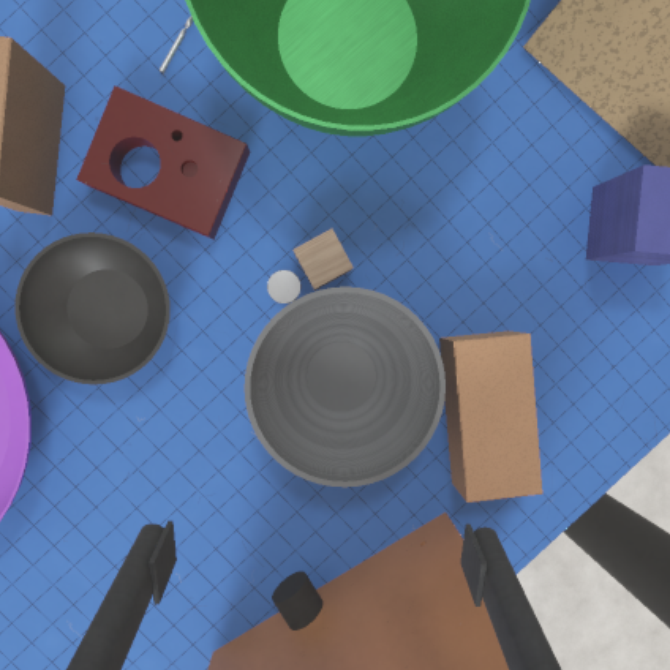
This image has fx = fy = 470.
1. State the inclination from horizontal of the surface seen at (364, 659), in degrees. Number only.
90
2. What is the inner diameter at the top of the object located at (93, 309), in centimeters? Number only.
9
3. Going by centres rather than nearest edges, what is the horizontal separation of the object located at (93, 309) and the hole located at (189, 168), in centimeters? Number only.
10
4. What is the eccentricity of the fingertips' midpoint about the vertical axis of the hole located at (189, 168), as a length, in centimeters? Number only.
17
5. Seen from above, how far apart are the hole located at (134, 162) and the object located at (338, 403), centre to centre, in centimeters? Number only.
19
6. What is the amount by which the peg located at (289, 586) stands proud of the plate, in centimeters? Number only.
2
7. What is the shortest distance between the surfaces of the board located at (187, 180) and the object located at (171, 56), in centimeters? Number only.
2
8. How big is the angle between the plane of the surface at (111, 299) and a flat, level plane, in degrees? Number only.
0
